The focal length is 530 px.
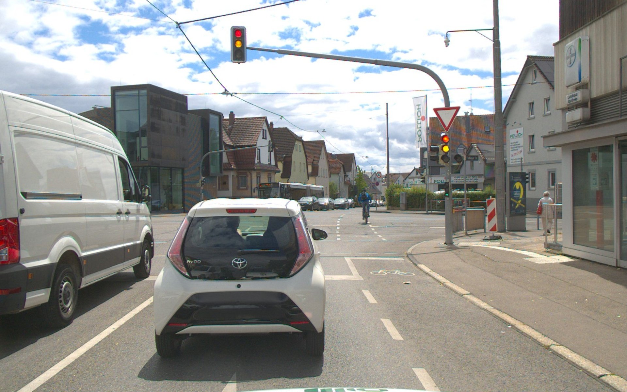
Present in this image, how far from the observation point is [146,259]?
9595 mm

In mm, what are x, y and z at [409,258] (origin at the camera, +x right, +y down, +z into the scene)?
(2260, 1558, 13167)

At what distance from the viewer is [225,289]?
186 inches

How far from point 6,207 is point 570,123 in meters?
10.2

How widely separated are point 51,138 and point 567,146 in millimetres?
10215

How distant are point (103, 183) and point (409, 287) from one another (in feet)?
17.0

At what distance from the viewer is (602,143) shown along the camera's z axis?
1021 centimetres

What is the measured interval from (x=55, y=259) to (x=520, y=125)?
47.7 m

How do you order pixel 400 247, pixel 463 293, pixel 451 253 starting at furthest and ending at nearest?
pixel 400 247 → pixel 451 253 → pixel 463 293

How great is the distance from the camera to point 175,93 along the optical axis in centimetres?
4514

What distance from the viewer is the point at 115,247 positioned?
7872mm

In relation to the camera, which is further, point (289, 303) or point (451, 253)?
point (451, 253)

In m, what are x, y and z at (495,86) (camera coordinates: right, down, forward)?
(7.85, -4.51, 23.35)

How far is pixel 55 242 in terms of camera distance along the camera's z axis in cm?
588

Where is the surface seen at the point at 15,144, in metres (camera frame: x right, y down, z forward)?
(-3.06, -0.47, 5.31)

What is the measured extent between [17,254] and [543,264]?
929 cm

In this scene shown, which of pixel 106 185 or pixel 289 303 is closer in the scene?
pixel 289 303

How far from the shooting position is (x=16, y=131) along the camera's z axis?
537 centimetres

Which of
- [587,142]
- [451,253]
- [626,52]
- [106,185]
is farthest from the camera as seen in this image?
[451,253]

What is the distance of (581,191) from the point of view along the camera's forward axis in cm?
1115

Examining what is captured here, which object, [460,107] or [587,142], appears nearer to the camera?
[587,142]

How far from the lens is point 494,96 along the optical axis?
76.6 feet

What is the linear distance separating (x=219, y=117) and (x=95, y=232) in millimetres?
48239
